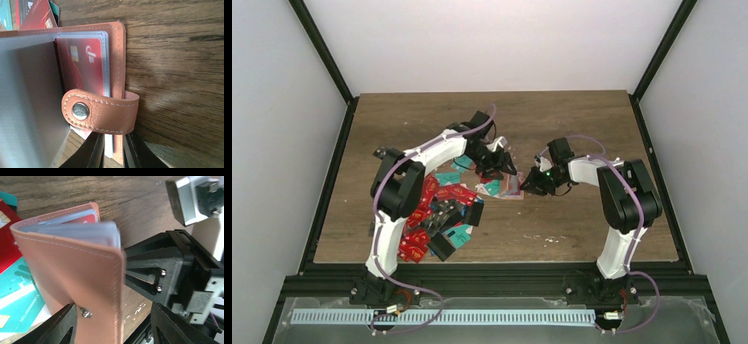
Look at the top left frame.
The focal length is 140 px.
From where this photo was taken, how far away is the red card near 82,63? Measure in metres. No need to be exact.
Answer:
About 0.09m.
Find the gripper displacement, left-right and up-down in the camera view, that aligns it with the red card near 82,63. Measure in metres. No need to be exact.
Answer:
Left by 0.02m; up by 0.05m.
